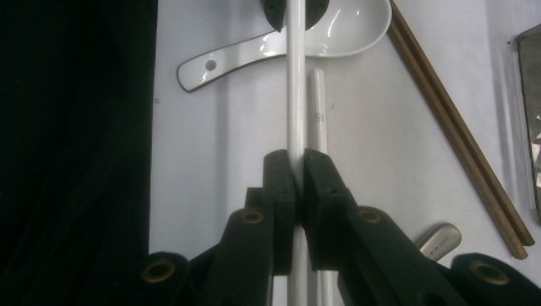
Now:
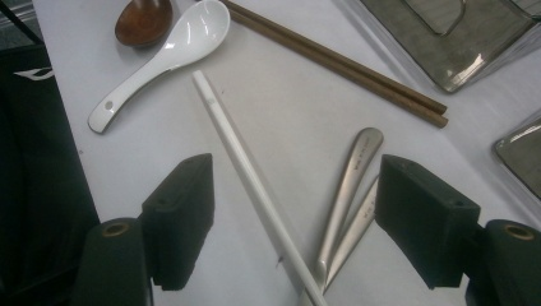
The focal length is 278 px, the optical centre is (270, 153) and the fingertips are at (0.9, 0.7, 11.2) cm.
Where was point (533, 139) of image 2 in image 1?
out of view
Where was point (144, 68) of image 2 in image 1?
[267, 39]
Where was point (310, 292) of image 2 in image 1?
out of view
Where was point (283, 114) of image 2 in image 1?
[380, 165]
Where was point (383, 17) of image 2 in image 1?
[531, 105]
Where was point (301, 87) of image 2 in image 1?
[411, 144]
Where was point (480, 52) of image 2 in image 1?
out of view
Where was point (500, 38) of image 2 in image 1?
out of view
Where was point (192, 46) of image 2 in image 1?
[330, 39]
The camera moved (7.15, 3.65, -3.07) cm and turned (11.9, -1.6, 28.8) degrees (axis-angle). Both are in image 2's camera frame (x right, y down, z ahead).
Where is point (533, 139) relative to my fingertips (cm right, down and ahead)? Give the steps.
Match in image 1: out of view, so can't triangulate
Depth ≈ 17.9 cm
Right of the camera ≈ 17.1 cm
Down from the camera ≈ -0.9 cm
From the fingertips = (right, down, depth) - fingertips = (17.1, -0.9, 17.9) - (0.9, 0.7, 11.2) = (16.2, -1.6, 6.7) cm
If I closed now, would that point be between the fingertips? no
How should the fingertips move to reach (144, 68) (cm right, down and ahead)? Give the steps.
Match in image 1: (267, 39)
Lens distortion: small
Corrected for the turn = (267, 39) rotated by (-11.9, 1.6, -28.8) degrees = (237, 112)
Parallax in x = 237 - 144 = 93 px
Pixels from centre = 237 - 270 = -33 px
Depth = (focal length · move right - pixels from centre · move ahead) / parallax = (278 · 7.15 - (-33) · (-3.07)) / 93 = (1987.7 - 101.31) / 93 = 1886.39 / 93 = 20.3 cm
Right of the camera = (x - centre x) · depth / focal length = (144 - 270) · 20.3 / 278 = -9.2 cm
Down from the camera = (y - centre y) · depth / focal length = (68 - 153) · 20.3 / 278 = -6.2 cm
From the fingertips = (right, down, depth) - fingertips = (-9.2, -6.2, 20.3) - (0.9, 0.7, 11.2) = (-10.1, -6.9, 9.1) cm
If I closed now, would that point be between the fingertips? no
